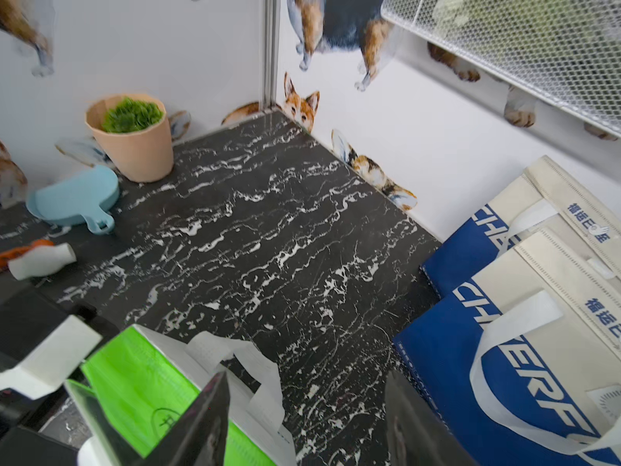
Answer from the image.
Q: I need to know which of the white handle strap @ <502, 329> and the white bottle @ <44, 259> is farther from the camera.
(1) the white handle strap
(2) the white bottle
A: 2
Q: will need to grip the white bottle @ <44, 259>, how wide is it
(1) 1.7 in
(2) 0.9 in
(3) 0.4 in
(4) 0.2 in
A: 1
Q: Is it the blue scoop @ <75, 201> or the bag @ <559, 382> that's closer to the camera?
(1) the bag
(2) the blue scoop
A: 1
